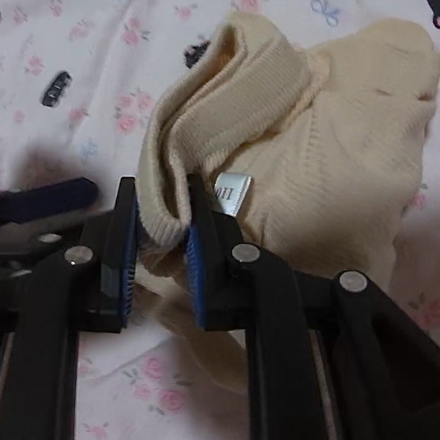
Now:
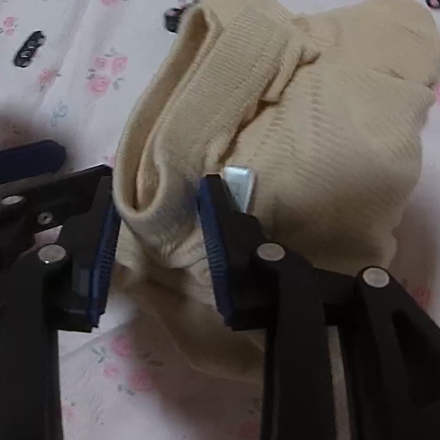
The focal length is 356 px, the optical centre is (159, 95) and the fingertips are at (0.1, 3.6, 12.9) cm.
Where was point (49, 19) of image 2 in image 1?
[74, 59]
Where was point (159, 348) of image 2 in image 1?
[187, 369]
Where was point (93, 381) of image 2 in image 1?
[125, 402]
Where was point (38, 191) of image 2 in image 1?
[74, 230]
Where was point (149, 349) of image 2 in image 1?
[178, 370]
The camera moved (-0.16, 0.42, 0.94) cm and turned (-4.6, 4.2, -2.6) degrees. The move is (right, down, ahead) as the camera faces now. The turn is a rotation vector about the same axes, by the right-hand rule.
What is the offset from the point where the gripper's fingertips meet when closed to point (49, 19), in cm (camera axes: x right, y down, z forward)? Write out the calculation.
In image 1: (74, 59)
Lens distortion: small
Corrected for the turn = (74, 59) rotated by (4.6, -4.2, 2.6) degrees = (47, 24)
Shift in y = 24 - 19 = 5 px, too small to triangulate
Depth by eye ≈ 25.4 cm
Right of the camera ≈ -8.2 cm
Down from the camera ≈ -5.7 cm
Offset = (right, down, depth) - fingertips = (-8.2, -5.7, 25.4) - (0.1, 3.6, 12.9) = (-8.3, -9.3, 12.5) cm
Between the fingers? no
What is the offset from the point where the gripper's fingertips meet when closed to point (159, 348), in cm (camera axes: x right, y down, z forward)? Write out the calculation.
In image 1: (187, 369)
Lens distortion: too large to triangulate
Depth by eye ≈ 12.0 cm
Right of the camera ≈ 0.0 cm
Down from the camera ≈ 10.5 cm
Offset = (right, down, depth) - fingertips = (0.0, 10.5, 12.0) - (0.1, 3.6, 12.9) = (-0.1, 6.9, -0.9) cm
Between the fingers? no
